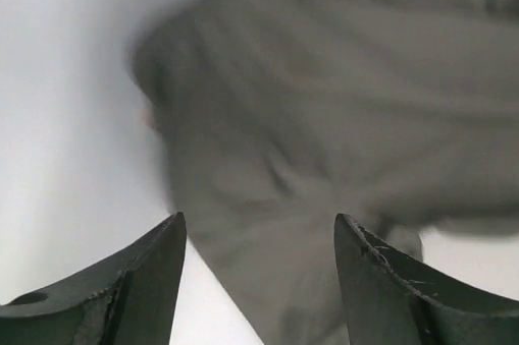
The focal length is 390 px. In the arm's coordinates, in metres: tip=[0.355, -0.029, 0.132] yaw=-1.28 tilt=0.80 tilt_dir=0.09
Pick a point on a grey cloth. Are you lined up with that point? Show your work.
Grey cloth: at (387, 77)
Going straight down, the gripper lands at: (222, 183)
Offset right in the picture ≈ 0.111 m
Offset up in the picture ≈ 0.071 m
Picture right, in the arm's axes = (cos(yaw), sin(yaw)) = (cos(-1.28), sin(-1.28)) = (0.287, -0.958)
Picture up, in the arm's axes = (-sin(yaw), cos(yaw)) = (0.958, 0.287)
Move = offset right × picture right + offset up × picture up = 0.111 × (0.287, -0.958) + 0.071 × (0.958, 0.287) = (0.100, -0.086) m
Target = tip + move = (0.355, -0.029) + (0.100, -0.086) = (0.455, -0.115) m
Distance to move = √(0.100² + (-0.086)²) = 0.132 m
Lined up (within 0.02 m)? 0.132 ≥ 0.02, so no
